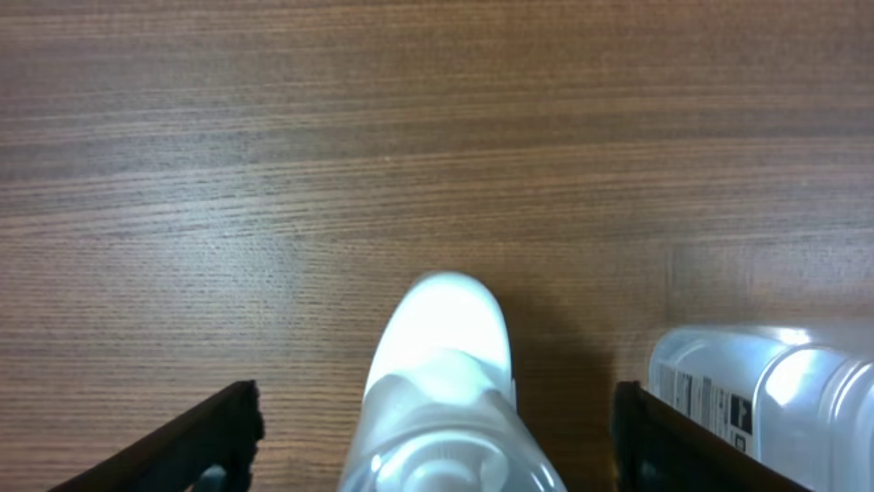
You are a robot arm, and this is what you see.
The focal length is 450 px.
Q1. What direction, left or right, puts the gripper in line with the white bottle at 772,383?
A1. right

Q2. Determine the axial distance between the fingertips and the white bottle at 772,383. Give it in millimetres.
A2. 21

